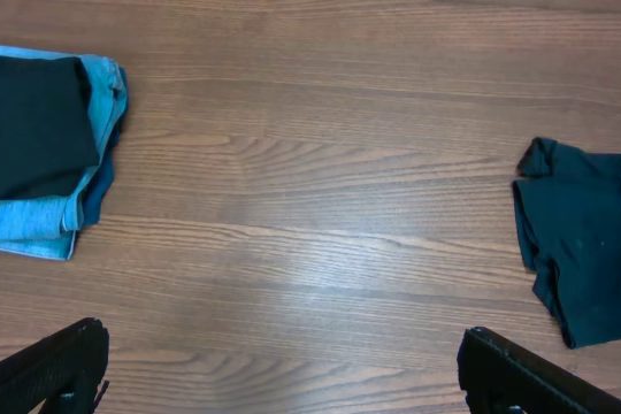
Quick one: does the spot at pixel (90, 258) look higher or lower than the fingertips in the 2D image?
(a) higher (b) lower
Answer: a
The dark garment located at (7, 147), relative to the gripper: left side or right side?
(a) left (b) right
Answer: a
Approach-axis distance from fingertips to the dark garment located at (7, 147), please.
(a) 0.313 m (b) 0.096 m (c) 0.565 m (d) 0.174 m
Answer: a
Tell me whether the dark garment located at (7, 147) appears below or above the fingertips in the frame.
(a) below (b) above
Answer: b
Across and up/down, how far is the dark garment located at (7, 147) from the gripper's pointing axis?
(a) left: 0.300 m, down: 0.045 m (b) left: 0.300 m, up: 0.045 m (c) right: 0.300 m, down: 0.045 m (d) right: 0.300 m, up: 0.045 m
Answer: a
